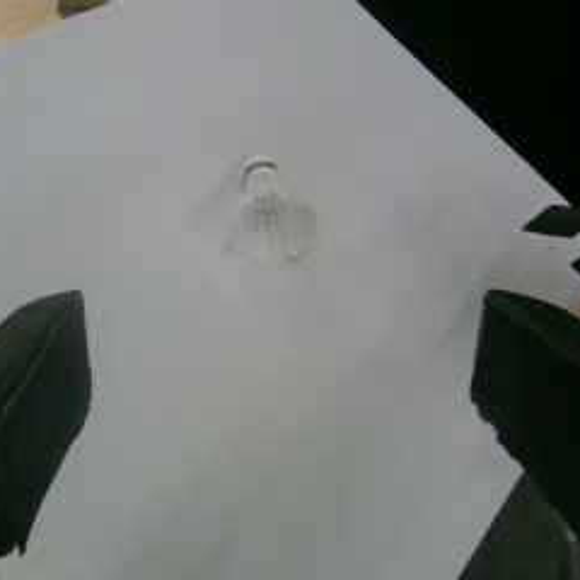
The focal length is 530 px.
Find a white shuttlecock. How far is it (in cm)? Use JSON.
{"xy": [274, 221], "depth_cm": 39.5}
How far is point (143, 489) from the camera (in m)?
0.30
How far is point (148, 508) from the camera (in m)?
0.30
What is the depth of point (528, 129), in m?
0.55
